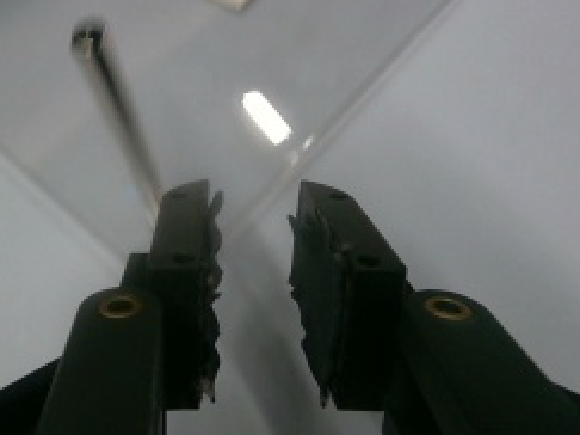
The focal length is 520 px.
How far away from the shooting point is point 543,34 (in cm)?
17.7

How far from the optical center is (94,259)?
13.6 cm

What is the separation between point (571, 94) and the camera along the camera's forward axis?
0.166m

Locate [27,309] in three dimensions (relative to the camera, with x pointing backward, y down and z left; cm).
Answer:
(-12.9, 2.5, 7.0)

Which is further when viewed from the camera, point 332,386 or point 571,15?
point 571,15

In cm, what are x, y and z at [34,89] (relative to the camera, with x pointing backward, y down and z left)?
(-16.2, -4.3, 8.6)

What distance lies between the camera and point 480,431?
0.055 meters

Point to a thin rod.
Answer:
(115,106)

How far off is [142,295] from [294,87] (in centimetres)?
10.8

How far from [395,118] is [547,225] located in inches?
1.93

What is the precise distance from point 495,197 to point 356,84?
2.04 inches

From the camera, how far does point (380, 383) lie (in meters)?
0.081

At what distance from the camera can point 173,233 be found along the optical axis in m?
0.085

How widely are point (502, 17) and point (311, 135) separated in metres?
0.078

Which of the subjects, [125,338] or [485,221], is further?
[485,221]

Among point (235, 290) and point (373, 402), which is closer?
point (373, 402)

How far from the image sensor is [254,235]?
0.142 metres

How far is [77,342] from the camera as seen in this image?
62mm
